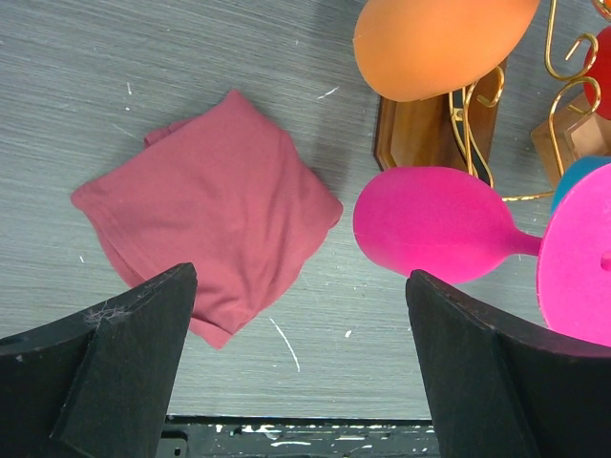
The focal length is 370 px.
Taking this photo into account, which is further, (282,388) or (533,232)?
(533,232)

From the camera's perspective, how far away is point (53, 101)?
1.057 feet

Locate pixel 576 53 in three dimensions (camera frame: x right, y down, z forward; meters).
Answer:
(0.312, -0.205, 0.427)

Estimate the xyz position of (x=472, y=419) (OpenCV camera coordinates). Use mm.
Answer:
(41, 47, 92)

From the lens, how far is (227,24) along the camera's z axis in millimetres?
339

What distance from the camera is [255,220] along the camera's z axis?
365mm

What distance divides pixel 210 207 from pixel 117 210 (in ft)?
0.269

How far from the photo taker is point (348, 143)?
390 mm

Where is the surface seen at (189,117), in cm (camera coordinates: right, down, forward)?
(-10.8, -10.5, 34.6)

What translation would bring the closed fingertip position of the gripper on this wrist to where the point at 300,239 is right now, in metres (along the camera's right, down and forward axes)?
(-0.003, -0.009, 0.215)

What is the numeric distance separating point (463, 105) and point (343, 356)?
0.307m

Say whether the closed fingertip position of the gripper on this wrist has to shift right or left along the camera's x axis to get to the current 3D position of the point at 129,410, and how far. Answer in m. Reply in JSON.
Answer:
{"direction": "left", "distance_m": 0.043}

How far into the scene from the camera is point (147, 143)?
1.098 feet

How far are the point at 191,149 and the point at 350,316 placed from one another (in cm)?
25.4

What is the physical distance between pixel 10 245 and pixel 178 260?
154 millimetres

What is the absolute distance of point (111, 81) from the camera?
32.8 cm

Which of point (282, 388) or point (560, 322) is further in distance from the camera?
point (282, 388)

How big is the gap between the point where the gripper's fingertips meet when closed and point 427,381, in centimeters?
6.0

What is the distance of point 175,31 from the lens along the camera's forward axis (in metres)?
0.331

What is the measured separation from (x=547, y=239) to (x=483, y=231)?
0.236 feet

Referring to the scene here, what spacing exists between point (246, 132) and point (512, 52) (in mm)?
312

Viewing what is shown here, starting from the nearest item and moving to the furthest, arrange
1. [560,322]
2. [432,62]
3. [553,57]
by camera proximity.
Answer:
[560,322] → [432,62] → [553,57]

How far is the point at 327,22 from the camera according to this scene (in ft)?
1.176

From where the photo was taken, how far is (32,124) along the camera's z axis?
0.322 m

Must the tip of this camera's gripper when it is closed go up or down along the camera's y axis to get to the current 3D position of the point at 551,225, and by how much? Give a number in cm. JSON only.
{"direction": "up", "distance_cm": 1.9}

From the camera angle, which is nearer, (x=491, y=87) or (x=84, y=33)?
(x=84, y=33)

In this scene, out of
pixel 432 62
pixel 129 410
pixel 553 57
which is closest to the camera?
pixel 129 410
